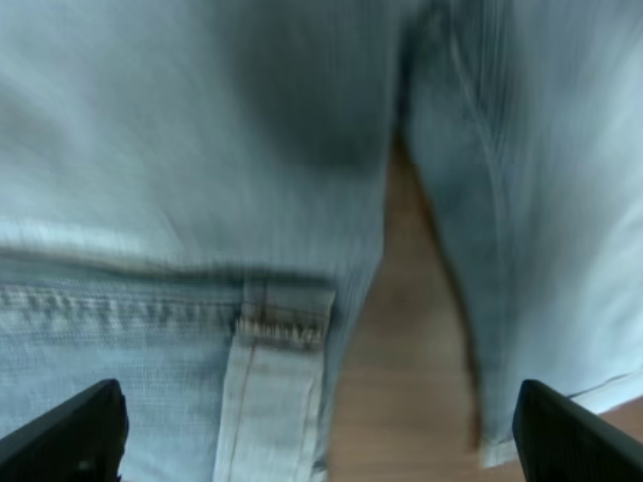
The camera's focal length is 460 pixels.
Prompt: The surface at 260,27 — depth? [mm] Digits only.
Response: 133

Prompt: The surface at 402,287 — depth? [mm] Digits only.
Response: 202

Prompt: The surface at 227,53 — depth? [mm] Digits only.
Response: 134

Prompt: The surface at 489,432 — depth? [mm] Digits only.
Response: 288

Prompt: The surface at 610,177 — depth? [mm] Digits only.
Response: 203

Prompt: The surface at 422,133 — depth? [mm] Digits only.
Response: 165

